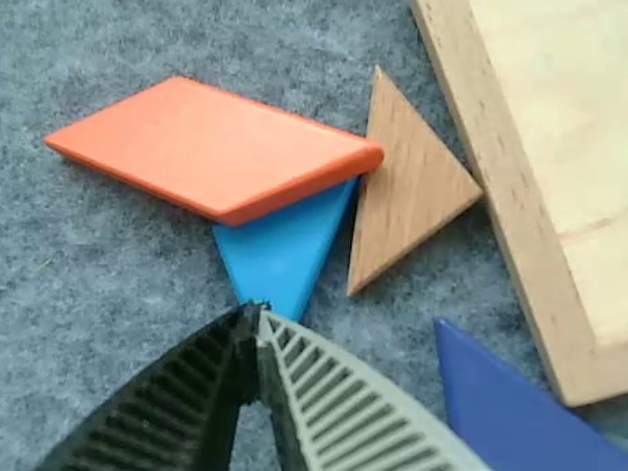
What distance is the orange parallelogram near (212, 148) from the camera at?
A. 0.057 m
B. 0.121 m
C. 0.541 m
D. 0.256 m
B
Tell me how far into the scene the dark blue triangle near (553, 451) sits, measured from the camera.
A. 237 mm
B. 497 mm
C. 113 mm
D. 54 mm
C
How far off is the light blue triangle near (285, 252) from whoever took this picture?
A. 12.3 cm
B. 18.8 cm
A
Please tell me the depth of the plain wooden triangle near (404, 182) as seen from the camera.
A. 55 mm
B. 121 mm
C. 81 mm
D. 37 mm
B
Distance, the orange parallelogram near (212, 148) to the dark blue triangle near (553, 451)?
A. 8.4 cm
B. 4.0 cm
A
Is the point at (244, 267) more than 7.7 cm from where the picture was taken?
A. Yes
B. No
A
